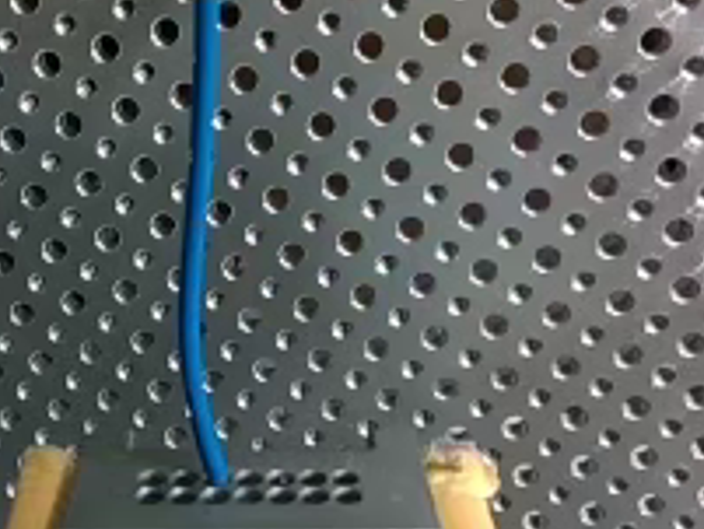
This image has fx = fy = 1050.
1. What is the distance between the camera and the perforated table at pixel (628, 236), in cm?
It's 34.9 cm away.
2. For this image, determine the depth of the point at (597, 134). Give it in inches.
That's 13.4 in.
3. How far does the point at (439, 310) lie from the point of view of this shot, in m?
About 0.359 m.
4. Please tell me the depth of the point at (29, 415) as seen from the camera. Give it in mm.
377 mm or so.
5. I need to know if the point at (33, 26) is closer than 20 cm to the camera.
no
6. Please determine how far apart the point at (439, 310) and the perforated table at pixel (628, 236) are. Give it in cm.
I get 6.4 cm.
